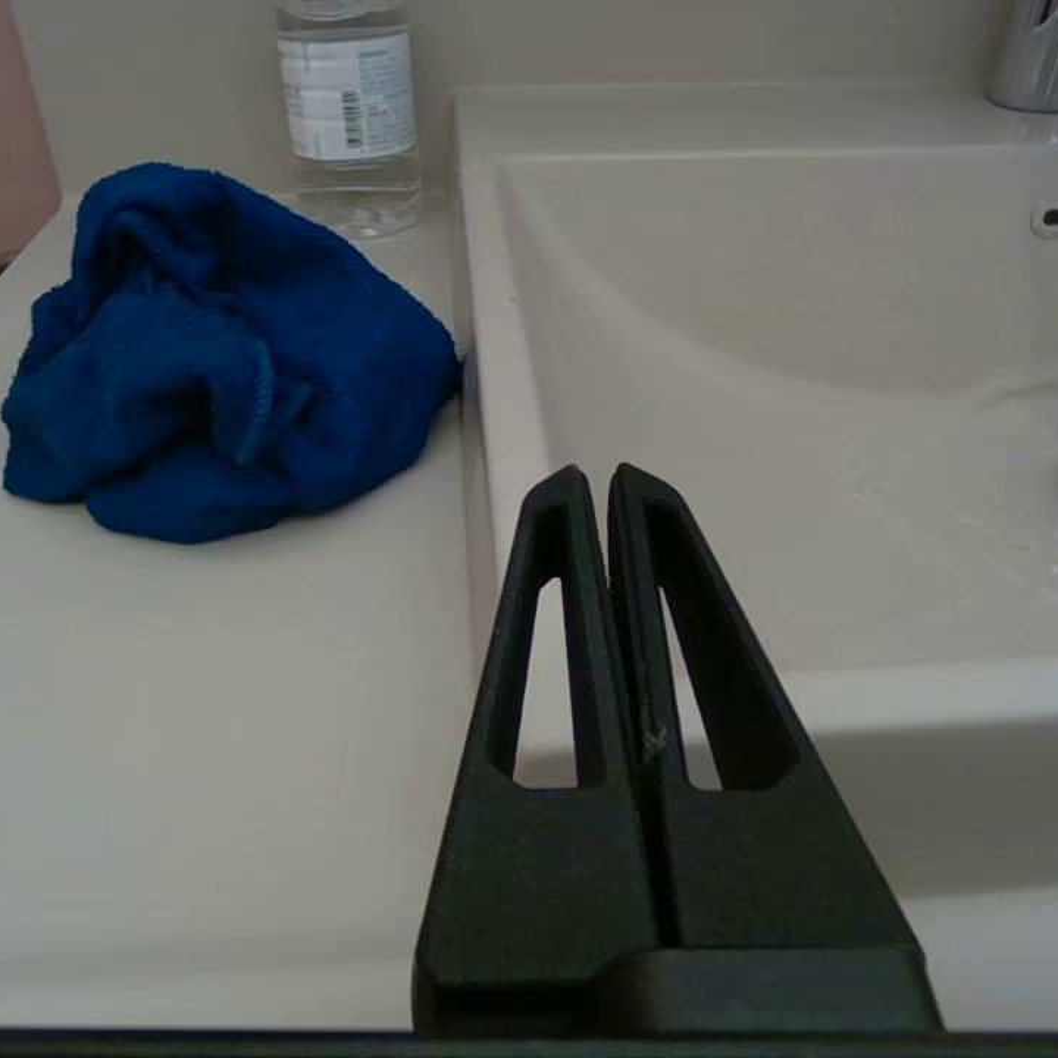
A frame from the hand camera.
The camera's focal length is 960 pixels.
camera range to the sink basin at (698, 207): 45.1 cm
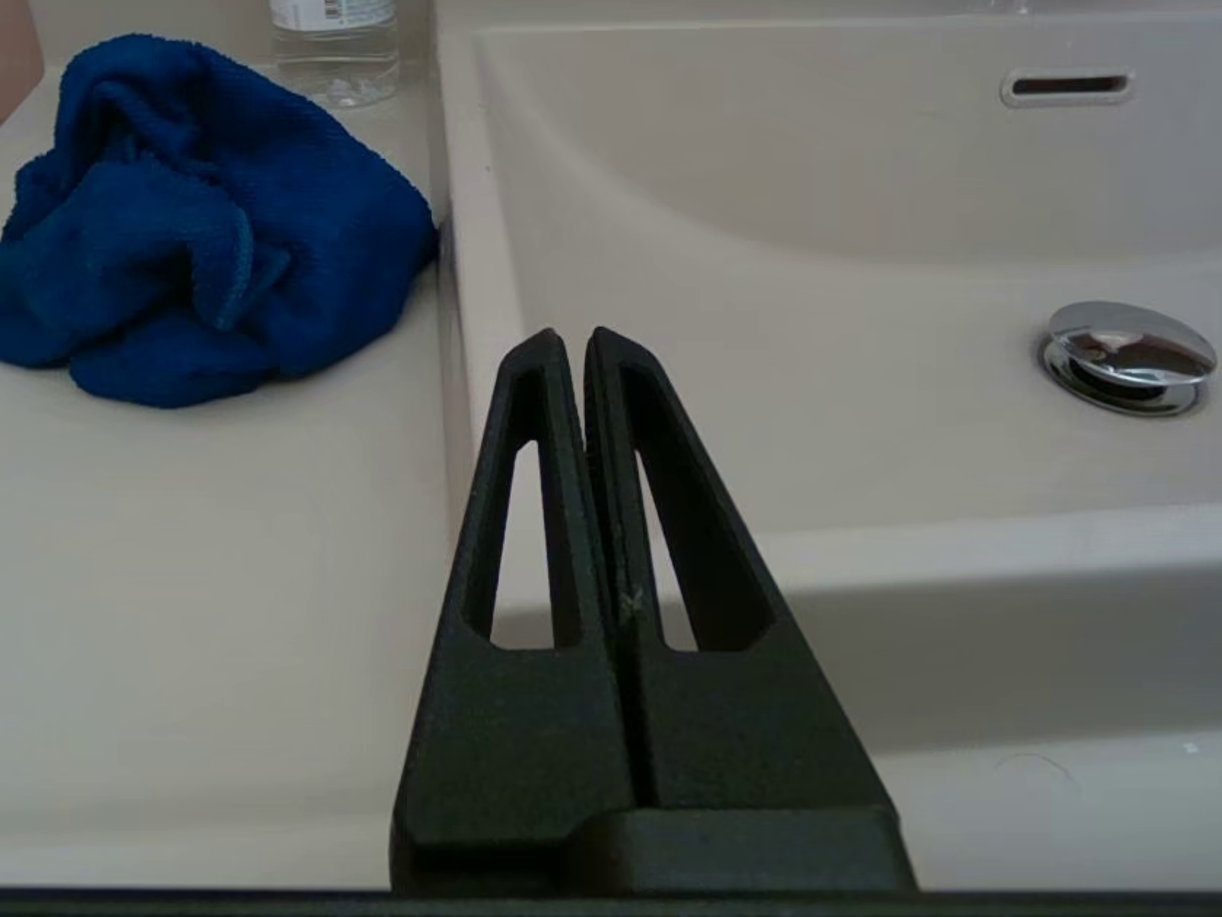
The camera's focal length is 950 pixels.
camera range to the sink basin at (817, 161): 47.5 cm
